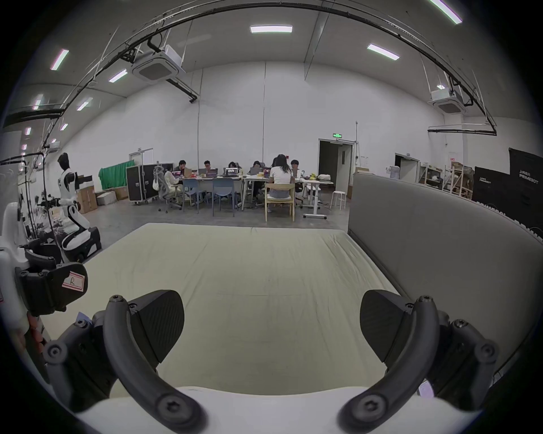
**Question:** Is point (157, 213) nearer than 5 m to the camera or not? Return a boolean.
**Answer:** true

**Question:** Give the depth of point (259, 156) relative to the camera.
**Answer:** 5.67 m

**Question:** Checking: how far is point (215, 184) from point (264, 158)?
**Answer:** 3.12 m

